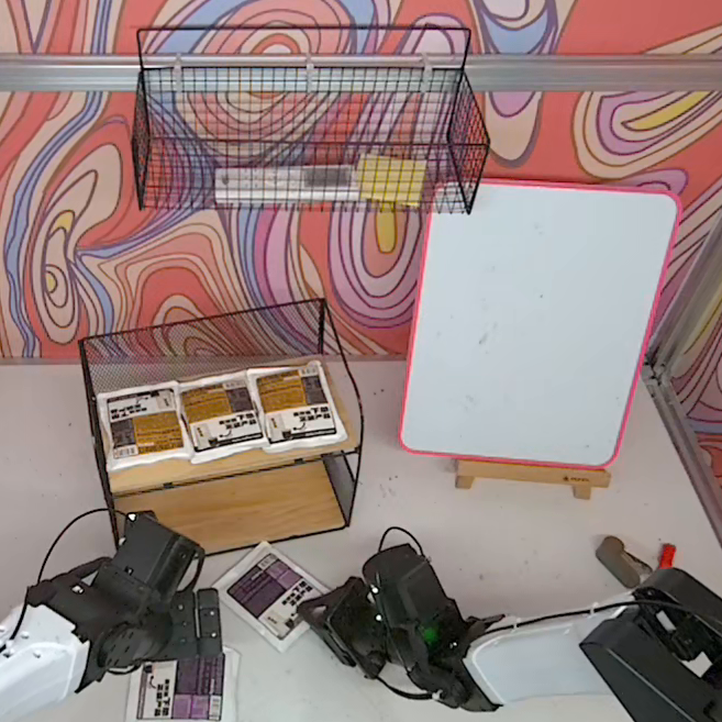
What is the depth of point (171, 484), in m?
0.890
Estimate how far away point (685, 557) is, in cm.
100.9
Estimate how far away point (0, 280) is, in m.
1.158
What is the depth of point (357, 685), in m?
0.908
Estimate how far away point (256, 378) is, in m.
0.958
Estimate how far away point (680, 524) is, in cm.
106.2
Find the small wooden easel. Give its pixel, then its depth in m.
(580, 480), 1.030 m
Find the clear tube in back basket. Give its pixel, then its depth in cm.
(248, 184), 83.1 cm
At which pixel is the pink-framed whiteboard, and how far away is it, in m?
(532, 339), 0.969 m
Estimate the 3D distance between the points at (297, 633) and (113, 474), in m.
0.282
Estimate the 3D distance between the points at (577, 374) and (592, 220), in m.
0.191
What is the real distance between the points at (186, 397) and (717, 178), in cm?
74.2
